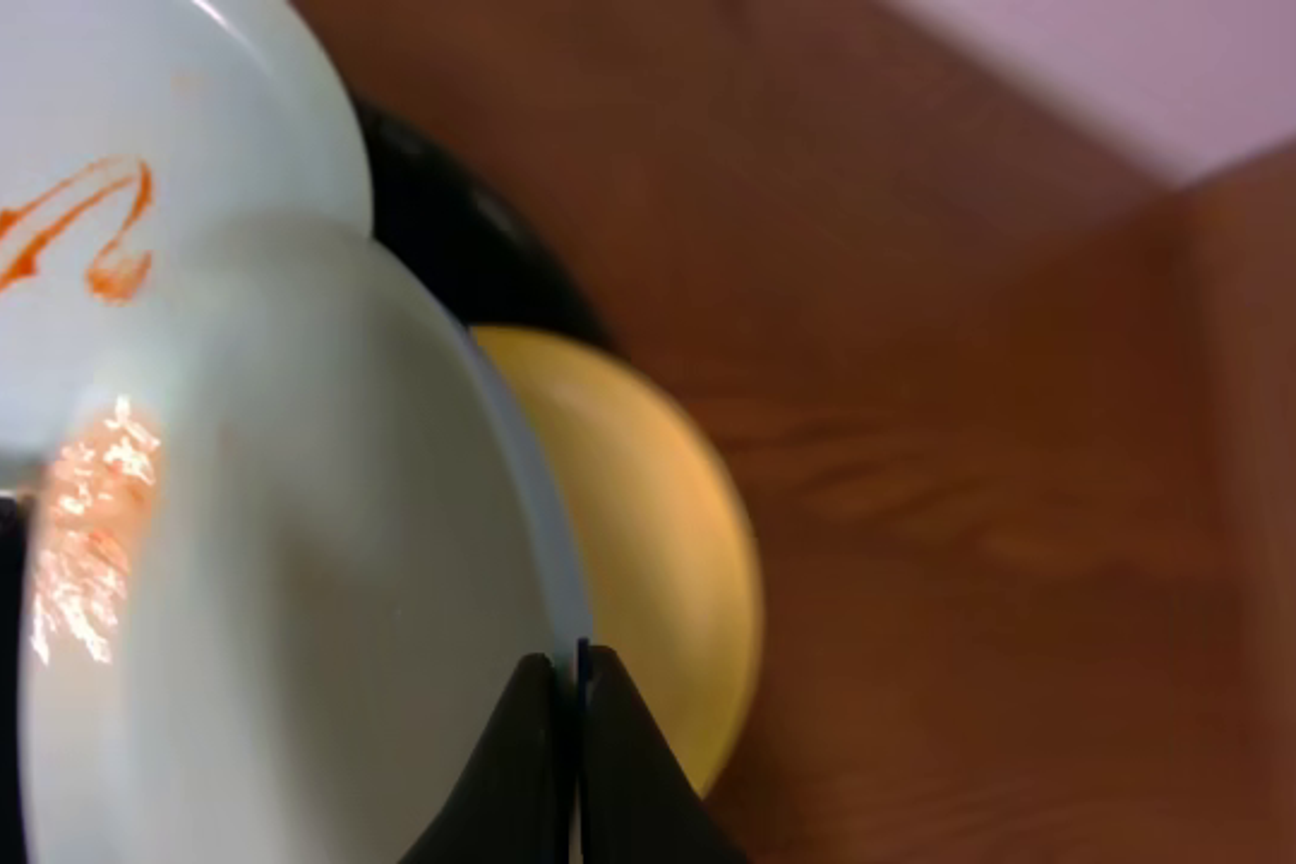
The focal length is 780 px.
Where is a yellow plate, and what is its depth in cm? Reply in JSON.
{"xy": [663, 531], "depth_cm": 29.8}
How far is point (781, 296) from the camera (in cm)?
38.6
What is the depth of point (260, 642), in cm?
13.7
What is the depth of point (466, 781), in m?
0.07
